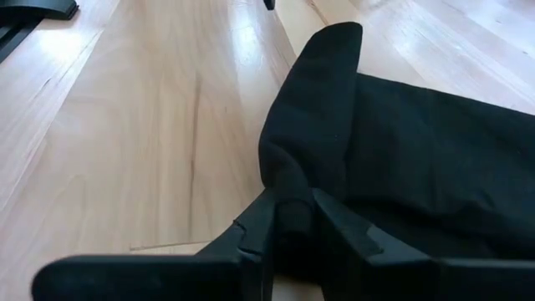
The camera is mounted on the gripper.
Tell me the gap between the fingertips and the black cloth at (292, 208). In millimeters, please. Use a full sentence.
From the end effector fingertips to the black cloth at (292, 208) it is 21 millimeters.
